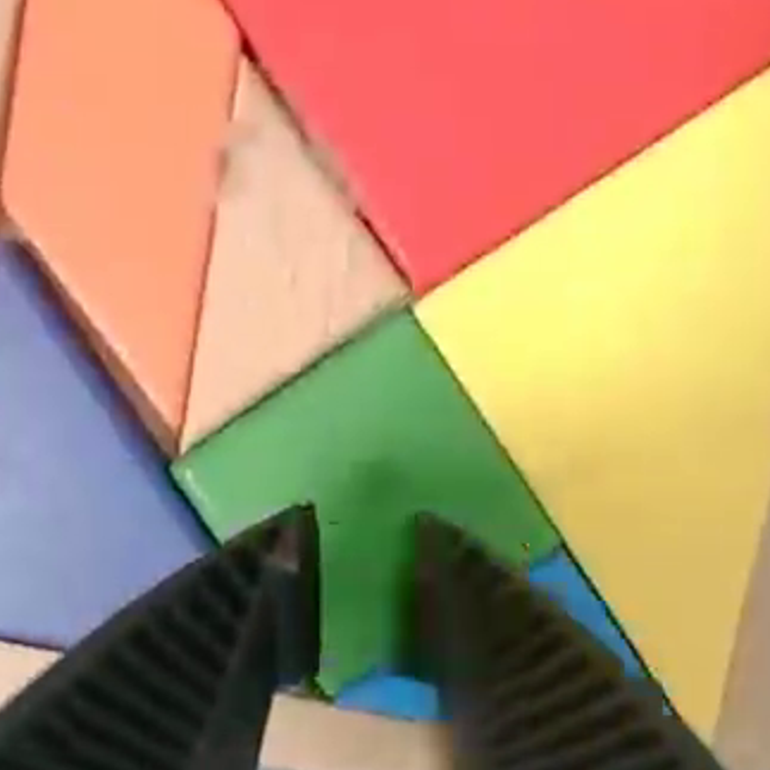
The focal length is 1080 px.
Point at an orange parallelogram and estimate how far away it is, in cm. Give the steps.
Position in the image: (103, 134)
Edges: (10, 107), (222, 138)
Size in pixels = √((222 - 10)² + (138 - 107)²) = 214 px
True size ≈ 2.7 cm
Depth = focal length · true size / size in pixels = 1080 · 2.7 / 214 = 13.6 cm
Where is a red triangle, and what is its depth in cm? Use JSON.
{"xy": [497, 65], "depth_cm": 13.8}
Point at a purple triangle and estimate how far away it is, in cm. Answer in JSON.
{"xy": [56, 492], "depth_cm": 14.0}
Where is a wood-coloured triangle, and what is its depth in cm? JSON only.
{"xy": [270, 277], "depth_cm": 14.0}
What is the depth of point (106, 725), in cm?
9.2
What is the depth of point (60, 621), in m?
0.14
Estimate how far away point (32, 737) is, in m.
0.09
